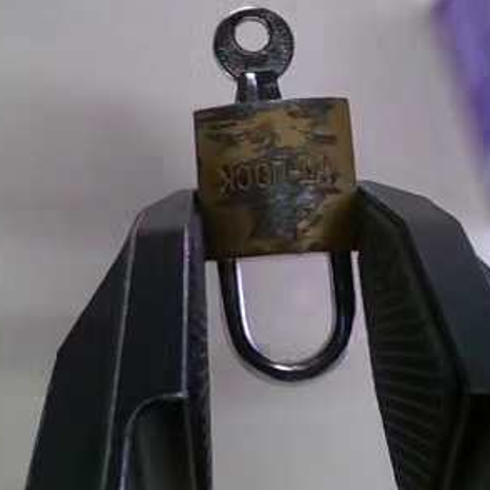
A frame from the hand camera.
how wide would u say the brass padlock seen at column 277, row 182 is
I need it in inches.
0.9 inches
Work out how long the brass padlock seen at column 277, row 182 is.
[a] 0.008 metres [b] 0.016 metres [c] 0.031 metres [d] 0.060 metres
[d]
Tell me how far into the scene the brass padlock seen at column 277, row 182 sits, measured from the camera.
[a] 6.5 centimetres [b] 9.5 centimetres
[b]
